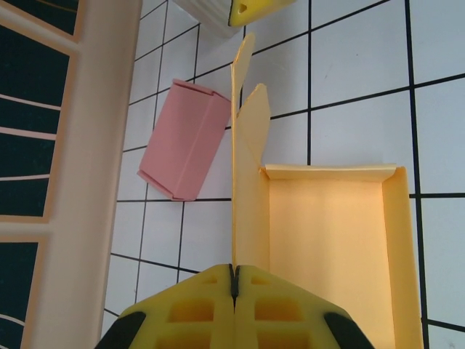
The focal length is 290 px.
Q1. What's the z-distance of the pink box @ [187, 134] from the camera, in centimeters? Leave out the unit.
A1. 38.9

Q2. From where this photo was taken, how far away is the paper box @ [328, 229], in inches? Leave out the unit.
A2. 9.7

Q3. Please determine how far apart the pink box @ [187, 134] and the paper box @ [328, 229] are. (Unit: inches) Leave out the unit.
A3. 8.9

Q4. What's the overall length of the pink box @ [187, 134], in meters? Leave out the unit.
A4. 0.155

